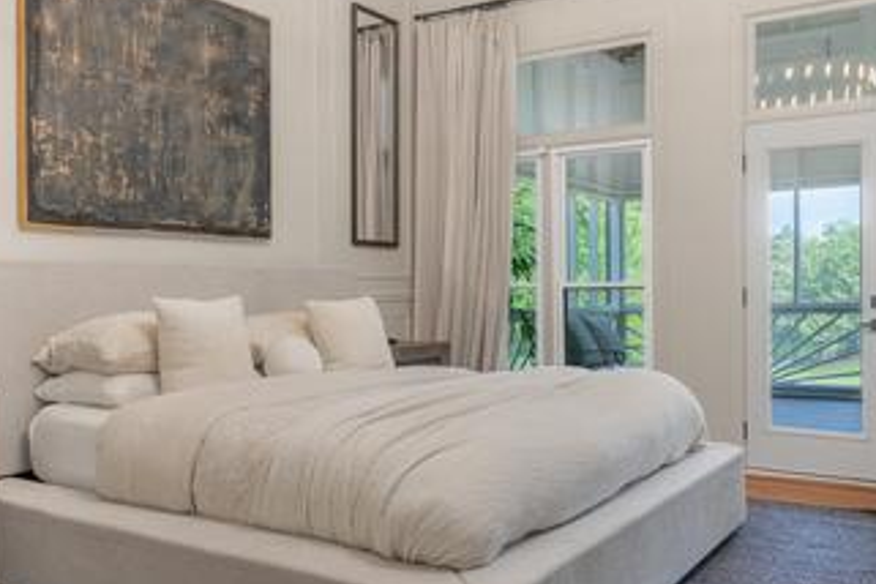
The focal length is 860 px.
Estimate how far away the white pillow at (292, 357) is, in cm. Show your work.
Endpoints: (260, 365), (323, 361)
Actual size ≈ 26.4 cm
Size in the image = √((323 − 260)² + (365 − 361)²) = 63 px
Depth = focal length × actual size ÷ size in the image = 860 × 26.4 ÷ 63 = 360.4 cm
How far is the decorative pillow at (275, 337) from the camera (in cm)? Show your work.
Endpoints: (252, 352), (317, 352)
Actual size ≈ 29.4 cm
Size in the image = 317 − 252 = 65 px
Depth = focal length × actual size ÷ size in the image = 860 × 29.4 ÷ 65 = 389.0 cm
